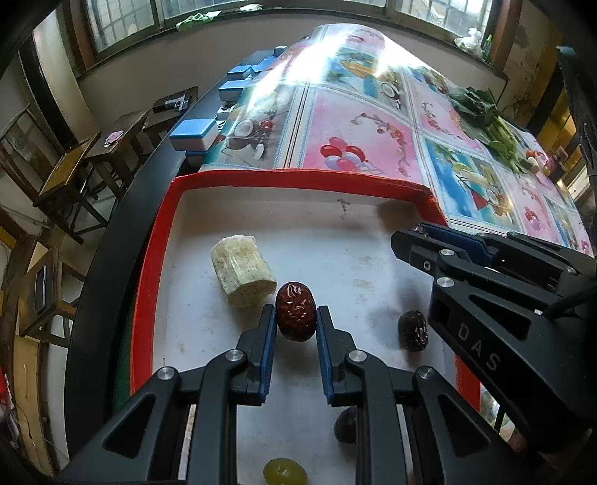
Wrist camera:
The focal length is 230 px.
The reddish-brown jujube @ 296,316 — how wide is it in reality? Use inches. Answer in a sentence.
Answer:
The physical width of the reddish-brown jujube @ 296,316 comes out to 0.8 in.
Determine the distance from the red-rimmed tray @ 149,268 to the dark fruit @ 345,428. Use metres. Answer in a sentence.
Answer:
The direct distance between the red-rimmed tray @ 149,268 and the dark fruit @ 345,428 works out to 0.145 m.
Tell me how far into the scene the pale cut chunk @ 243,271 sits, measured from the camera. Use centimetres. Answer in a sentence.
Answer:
Seen from the camera, the pale cut chunk @ 243,271 lies at a depth of 12.0 cm.
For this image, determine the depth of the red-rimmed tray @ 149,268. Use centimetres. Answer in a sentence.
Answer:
The depth of the red-rimmed tray @ 149,268 is 12.1 cm.
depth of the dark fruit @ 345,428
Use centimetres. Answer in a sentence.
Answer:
The camera sees the dark fruit @ 345,428 at a depth of 9.2 cm.
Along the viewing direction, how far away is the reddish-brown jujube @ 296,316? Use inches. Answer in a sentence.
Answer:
The z-distance from the camera to the reddish-brown jujube @ 296,316 is 4.4 in.
